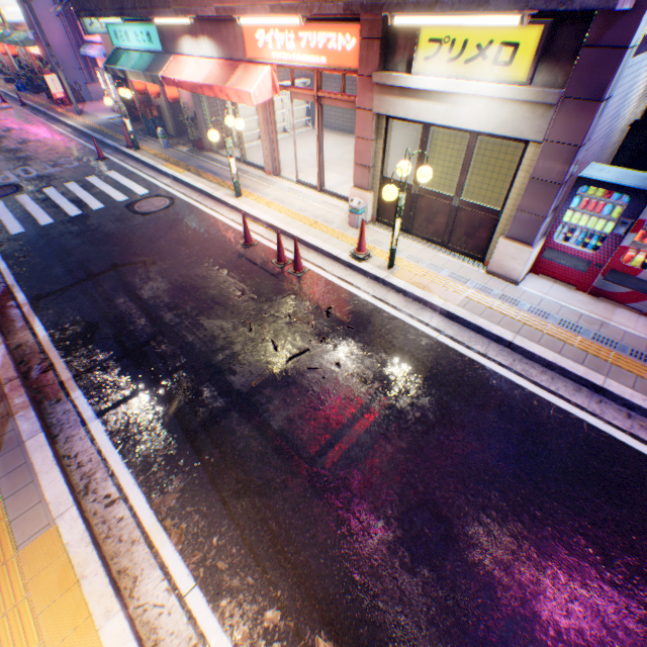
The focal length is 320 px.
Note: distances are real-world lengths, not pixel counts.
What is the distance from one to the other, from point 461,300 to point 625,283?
2.89m

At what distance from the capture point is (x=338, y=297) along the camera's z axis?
6.97m

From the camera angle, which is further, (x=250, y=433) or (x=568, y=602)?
(x=250, y=433)

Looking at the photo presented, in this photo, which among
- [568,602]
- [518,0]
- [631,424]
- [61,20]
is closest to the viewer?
[568,602]

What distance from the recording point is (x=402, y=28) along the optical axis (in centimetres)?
604

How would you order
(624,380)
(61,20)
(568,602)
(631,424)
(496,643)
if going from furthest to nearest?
1. (61,20)
2. (624,380)
3. (631,424)
4. (568,602)
5. (496,643)

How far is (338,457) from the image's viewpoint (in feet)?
14.7

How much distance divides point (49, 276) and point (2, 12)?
3065cm

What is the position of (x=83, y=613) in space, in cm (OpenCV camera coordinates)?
(-237, 285, 319)

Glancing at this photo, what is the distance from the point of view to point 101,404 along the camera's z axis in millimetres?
5145

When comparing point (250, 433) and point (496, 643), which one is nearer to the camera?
point (496, 643)

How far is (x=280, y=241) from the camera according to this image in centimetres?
755

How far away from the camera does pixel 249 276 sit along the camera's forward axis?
24.9 feet

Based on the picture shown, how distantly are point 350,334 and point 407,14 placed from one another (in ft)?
17.7

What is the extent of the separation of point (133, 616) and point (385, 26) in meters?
9.66

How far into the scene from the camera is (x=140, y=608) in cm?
336

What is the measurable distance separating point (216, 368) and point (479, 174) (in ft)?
28.6

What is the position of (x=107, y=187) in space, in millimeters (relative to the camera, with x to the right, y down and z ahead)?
(-7798, -4912, 11688)

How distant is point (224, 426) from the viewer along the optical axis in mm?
4844

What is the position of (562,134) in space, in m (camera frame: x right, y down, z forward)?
(3.78, -2.98, 5.12)

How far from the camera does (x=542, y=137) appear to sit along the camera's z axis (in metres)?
5.28

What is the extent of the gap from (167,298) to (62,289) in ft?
8.40

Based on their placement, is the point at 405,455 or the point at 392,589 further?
the point at 405,455
